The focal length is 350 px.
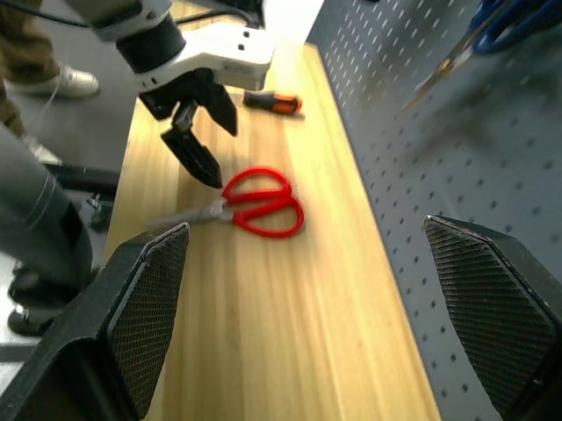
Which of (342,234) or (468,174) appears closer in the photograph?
(468,174)

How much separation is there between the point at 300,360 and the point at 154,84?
0.252 m

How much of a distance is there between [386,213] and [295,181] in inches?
4.57

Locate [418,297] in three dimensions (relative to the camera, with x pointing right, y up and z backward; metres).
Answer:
(0.149, -0.093, -0.362)

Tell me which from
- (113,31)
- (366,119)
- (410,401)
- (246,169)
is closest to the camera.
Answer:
(113,31)

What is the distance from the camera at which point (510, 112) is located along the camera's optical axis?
0.908 feet

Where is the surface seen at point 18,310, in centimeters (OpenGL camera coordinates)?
(-56.7, -22.6, -75.7)

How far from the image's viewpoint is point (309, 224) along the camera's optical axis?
0.386 meters

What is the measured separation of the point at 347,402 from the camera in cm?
28.1

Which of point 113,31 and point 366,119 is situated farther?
point 366,119

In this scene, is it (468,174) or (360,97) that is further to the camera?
(360,97)

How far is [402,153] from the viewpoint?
1.315ft

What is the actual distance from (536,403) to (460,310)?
2.5 centimetres

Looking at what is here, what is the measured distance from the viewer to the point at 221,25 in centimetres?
27.8

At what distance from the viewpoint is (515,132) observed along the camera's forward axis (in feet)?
0.890

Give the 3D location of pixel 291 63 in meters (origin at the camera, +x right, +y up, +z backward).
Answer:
(0.025, 0.243, -0.579)

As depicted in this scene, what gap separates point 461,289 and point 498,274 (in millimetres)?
16

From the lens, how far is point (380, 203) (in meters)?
0.429

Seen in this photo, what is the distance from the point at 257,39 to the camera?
276 mm

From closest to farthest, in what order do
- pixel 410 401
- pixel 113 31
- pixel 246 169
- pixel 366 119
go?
pixel 113 31 → pixel 410 401 → pixel 246 169 → pixel 366 119

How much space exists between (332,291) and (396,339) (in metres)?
0.077

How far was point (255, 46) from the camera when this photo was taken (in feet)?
0.889

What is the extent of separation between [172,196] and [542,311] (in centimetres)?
31.9
